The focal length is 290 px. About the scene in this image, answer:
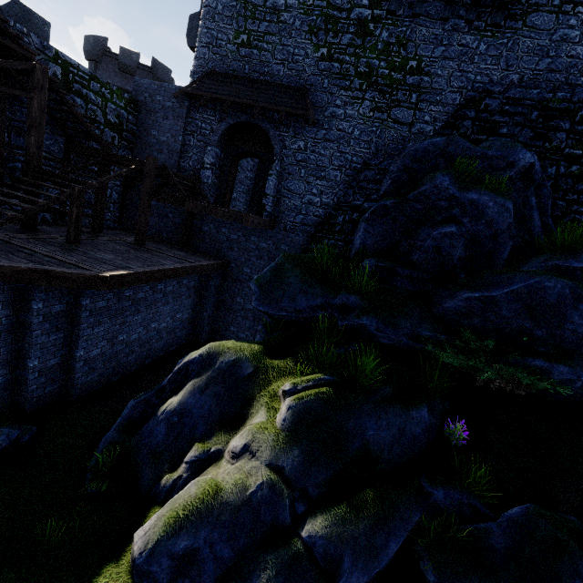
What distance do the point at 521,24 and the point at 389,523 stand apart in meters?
15.5

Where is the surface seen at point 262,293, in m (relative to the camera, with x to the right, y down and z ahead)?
(-0.85, 0.07, 8.62)

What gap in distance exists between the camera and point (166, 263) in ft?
32.8

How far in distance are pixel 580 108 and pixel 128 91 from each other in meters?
32.5

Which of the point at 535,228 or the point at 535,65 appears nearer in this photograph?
the point at 535,228

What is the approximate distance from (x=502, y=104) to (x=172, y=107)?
13387 mm

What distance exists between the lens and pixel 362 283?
7.88m

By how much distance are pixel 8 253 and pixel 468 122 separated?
14711 millimetres

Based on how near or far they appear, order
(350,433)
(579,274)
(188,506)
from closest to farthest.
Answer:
(188,506) → (350,433) → (579,274)

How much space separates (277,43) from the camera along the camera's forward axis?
12.0 m

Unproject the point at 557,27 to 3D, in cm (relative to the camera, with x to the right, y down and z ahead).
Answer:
(901, -892, 986)

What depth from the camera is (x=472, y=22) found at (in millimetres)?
10250

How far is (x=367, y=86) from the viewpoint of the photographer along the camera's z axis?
37.6 ft

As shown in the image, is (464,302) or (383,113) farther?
(383,113)

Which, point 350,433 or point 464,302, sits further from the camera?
point 464,302

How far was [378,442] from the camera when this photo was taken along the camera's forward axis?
5.62 metres

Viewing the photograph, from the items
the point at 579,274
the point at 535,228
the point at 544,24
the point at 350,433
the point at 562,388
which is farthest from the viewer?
the point at 544,24

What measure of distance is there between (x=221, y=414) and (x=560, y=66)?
15.4 meters

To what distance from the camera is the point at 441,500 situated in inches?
203

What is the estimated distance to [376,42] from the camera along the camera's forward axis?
11164 mm

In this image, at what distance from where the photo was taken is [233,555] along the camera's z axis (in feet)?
14.8

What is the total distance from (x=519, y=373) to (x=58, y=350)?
10869 mm

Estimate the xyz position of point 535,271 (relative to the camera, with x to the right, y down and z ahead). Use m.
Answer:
(5.76, -0.48, 6.89)
